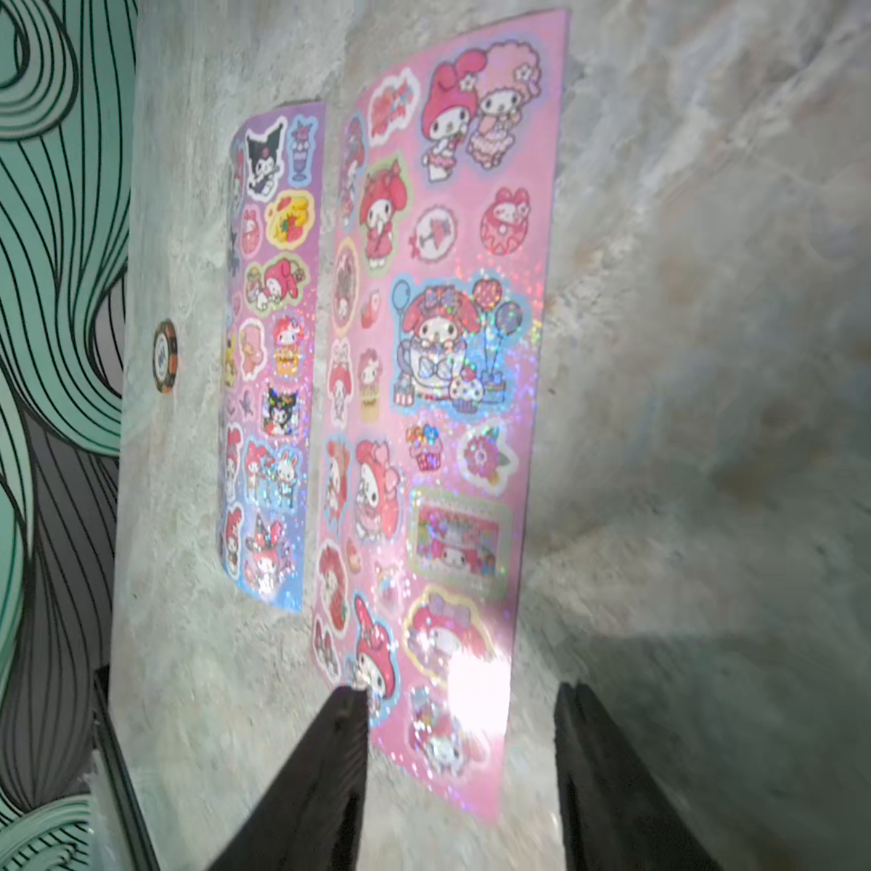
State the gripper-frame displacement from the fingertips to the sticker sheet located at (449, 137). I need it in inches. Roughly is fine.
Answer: The TCP reaches the sticker sheet located at (449, 137) after a tool-frame translation of 0 in to the left, 4 in up and 3 in forward.
